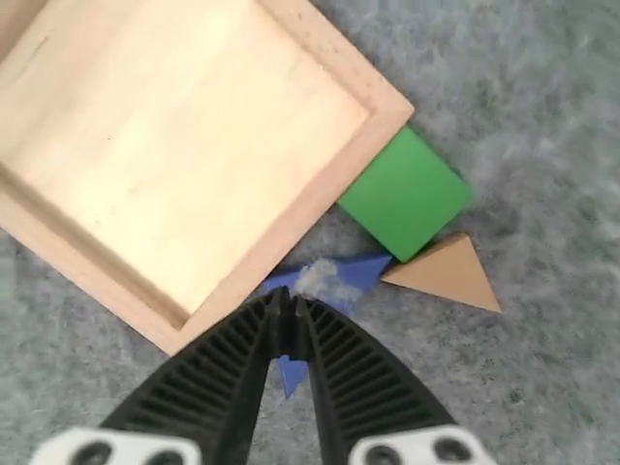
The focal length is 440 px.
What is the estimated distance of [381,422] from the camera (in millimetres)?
83

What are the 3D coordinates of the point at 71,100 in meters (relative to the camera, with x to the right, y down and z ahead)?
(-0.087, -0.046, 0.153)

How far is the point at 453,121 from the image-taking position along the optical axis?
158 millimetres

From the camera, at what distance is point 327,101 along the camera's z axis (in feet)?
0.52

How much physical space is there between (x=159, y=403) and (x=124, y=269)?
89 mm

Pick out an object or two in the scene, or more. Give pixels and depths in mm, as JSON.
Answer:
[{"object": "tan triangle", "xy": [448, 274], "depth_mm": 164}, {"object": "green square", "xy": [406, 194], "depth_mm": 160}]

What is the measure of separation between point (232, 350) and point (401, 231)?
0.08m

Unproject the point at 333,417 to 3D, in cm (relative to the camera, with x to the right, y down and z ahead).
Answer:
(0.3, 3.6, 8.5)

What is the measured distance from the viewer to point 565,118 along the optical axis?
0.526ft

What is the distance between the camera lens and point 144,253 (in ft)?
0.53

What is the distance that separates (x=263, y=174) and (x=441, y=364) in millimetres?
105

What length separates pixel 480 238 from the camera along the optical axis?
16.7 centimetres

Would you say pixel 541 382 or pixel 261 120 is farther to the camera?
pixel 541 382

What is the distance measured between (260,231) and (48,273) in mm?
81

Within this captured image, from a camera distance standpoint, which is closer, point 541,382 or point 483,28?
point 483,28

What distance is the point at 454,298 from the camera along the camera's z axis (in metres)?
0.17

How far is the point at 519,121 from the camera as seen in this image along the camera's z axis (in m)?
0.16
